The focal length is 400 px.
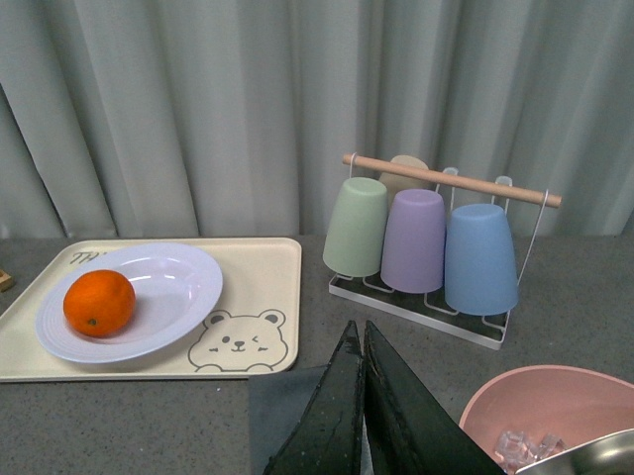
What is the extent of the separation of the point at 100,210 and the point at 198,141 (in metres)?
0.219

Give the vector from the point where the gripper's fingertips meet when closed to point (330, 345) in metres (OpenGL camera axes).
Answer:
(0.008, -0.102, -0.373)

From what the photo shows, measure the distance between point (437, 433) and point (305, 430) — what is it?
2.2cm

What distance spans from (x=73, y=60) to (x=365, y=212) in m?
0.460

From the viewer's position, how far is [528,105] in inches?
24.11

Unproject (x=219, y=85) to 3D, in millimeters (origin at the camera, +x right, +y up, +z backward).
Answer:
(-136, 217, -544)

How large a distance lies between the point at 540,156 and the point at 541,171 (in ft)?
0.081

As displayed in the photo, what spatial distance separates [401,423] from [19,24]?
64.9 cm

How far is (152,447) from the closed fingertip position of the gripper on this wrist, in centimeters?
35.7

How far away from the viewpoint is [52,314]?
47.8cm

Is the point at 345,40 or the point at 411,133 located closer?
the point at 345,40

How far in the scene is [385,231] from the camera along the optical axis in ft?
1.553

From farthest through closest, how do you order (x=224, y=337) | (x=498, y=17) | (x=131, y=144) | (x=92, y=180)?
(x=92, y=180) → (x=131, y=144) → (x=498, y=17) → (x=224, y=337)

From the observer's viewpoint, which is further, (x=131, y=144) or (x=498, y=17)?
(x=131, y=144)

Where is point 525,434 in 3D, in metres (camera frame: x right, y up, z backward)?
(0.173, -0.161, -0.325)

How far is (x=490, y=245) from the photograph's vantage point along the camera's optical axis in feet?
1.330

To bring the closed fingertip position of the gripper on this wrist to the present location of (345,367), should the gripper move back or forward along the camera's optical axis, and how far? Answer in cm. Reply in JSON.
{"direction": "back", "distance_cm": 2.0}

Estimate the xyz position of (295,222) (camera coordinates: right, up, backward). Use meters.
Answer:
(-0.038, 0.035, -0.688)

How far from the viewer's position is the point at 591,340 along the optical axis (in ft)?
1.563

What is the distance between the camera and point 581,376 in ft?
1.017

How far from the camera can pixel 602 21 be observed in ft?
1.695

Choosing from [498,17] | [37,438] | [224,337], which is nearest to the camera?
[37,438]

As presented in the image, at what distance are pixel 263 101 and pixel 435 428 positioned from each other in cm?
55.5

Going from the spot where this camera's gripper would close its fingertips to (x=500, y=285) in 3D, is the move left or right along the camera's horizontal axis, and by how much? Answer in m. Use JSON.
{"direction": "right", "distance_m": 0.185}

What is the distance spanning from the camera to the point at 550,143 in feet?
2.035

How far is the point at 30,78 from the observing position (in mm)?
521
